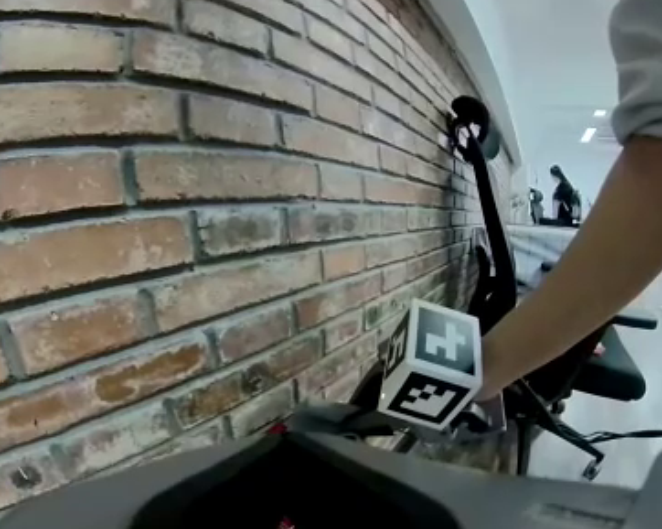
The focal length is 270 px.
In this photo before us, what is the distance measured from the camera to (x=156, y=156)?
20.8 cm

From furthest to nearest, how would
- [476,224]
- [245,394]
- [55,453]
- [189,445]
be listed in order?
[476,224] → [245,394] → [189,445] → [55,453]

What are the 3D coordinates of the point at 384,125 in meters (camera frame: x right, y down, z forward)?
(0.111, -0.271, 0.529)

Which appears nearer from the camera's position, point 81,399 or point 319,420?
point 81,399

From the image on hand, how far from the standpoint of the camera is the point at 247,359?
0.30 metres

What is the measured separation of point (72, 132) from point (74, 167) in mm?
29

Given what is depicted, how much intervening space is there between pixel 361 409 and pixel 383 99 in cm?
54.4

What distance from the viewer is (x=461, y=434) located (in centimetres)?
26.5

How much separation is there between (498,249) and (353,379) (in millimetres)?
525

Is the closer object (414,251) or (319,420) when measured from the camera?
(319,420)

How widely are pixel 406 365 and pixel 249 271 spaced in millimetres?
191

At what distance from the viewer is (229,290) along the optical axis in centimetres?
27.8

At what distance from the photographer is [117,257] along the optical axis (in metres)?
0.18

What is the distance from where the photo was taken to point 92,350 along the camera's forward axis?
0.17 metres

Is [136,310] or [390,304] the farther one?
[390,304]

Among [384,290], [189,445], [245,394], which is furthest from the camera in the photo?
[384,290]

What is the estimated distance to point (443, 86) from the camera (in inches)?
33.42

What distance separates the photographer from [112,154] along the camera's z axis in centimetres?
17.7

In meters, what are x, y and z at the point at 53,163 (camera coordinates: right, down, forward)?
(-0.201, -0.086, 0.140)

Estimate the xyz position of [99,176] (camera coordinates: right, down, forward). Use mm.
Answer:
(-179, -78, 170)

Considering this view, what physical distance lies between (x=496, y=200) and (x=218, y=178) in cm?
71.1

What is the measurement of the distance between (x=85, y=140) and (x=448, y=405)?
1.198 ft

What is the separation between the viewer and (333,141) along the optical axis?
40.5 centimetres
